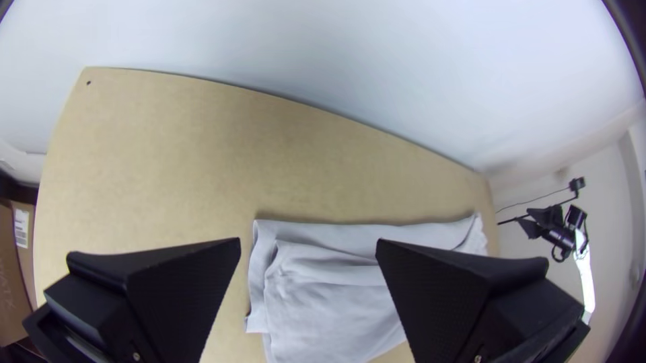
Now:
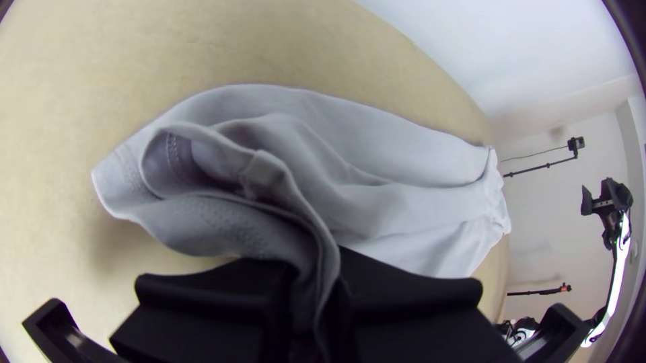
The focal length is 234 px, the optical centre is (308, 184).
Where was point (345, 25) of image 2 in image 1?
[366, 165]
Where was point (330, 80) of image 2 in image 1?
[356, 213]
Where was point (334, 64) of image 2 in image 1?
[358, 201]
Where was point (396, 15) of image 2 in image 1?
[404, 128]
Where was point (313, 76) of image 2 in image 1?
[348, 214]
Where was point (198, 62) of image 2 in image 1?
[297, 217]
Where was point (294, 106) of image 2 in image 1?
[339, 234]
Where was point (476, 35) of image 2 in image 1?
[468, 129]
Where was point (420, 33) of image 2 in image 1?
[422, 135]
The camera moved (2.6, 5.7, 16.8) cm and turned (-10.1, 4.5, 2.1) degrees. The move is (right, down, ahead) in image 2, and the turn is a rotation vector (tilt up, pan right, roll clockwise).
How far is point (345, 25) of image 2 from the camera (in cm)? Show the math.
Same point in image 1: (366, 165)
Lens distortion: too large to triangulate
Depth ≈ 18.3 cm
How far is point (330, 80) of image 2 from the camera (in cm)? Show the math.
Same point in image 1: (356, 213)
Lens distortion: too large to triangulate
Depth ≈ 15.5 cm
